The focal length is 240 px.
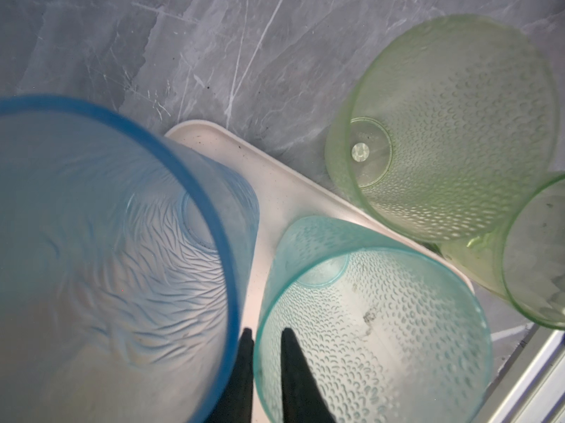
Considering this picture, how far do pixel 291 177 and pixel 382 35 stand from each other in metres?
0.12

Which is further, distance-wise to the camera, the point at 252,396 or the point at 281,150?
the point at 281,150

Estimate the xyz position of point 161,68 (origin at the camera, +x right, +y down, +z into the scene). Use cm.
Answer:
(-9.3, -10.3, 17.5)

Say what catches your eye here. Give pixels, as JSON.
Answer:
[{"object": "teal glass", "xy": [370, 330]}, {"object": "blue glass", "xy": [84, 238]}]

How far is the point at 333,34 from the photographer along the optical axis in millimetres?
175

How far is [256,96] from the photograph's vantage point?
18.0 cm

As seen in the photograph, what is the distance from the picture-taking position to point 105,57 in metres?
0.17

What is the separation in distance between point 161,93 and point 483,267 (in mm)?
234

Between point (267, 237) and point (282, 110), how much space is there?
95 mm

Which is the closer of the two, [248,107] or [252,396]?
[252,396]

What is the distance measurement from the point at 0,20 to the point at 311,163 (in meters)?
0.26

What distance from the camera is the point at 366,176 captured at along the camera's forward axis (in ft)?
0.61

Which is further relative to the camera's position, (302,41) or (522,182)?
(302,41)

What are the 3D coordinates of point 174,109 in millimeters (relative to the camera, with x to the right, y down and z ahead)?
(-85, -75, 180)

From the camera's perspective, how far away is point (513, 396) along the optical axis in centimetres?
22.5

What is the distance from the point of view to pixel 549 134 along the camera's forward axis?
0.303 ft

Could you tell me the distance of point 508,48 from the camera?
0.295ft

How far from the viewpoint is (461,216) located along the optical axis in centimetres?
10.8
